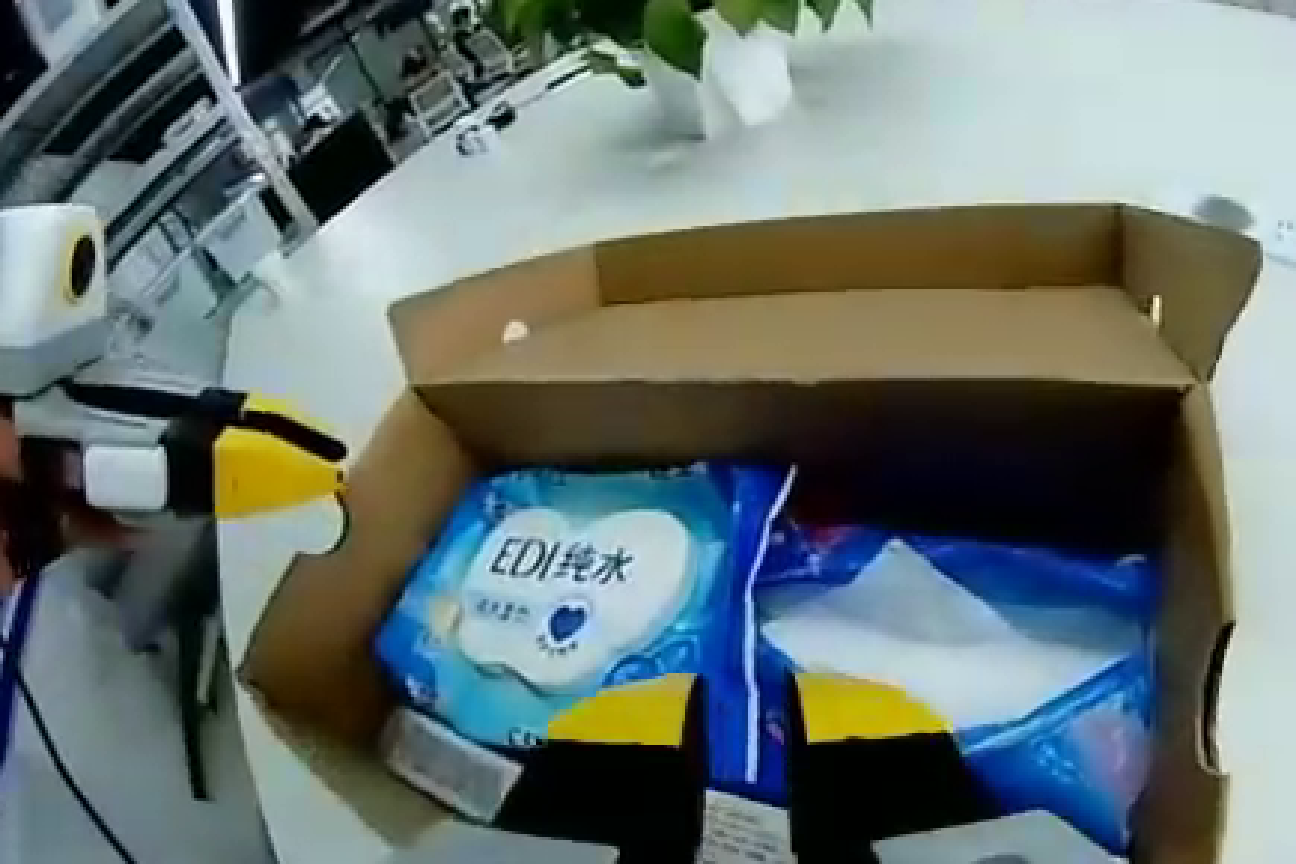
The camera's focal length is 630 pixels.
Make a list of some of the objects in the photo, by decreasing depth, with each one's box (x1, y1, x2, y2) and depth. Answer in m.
white office chair: [408, 69, 471, 140]; 4.391 m
blue wet wipes pack: [375, 465, 790, 784]; 0.209 m
blue wet wipes pack: [754, 518, 1159, 852]; 0.124 m

